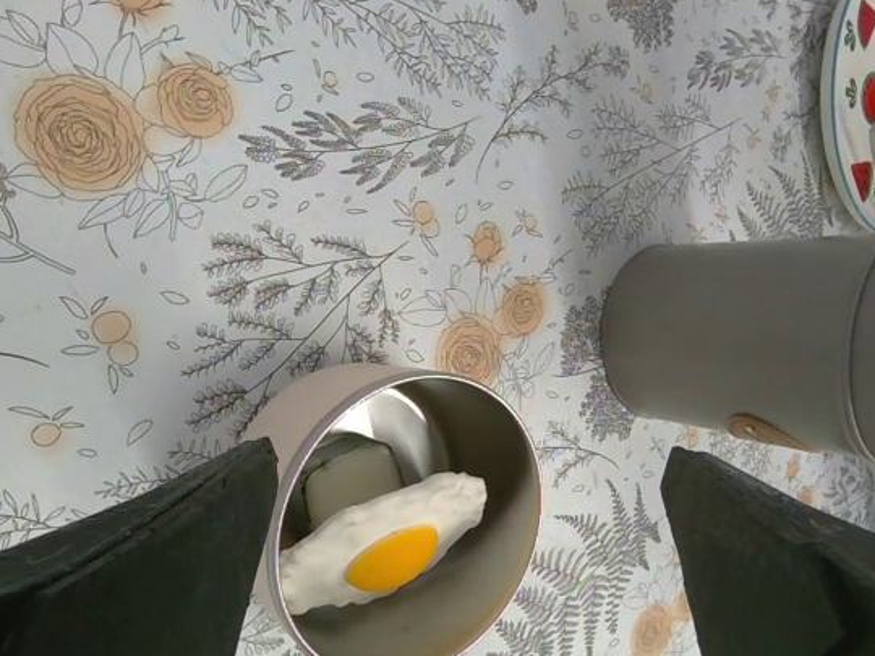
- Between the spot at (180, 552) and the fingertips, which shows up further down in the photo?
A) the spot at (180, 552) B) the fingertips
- A)
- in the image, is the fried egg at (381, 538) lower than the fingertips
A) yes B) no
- A)
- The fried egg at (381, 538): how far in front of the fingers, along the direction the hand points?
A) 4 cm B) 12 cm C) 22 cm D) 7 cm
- A)
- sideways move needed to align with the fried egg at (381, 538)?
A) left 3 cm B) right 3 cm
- A)
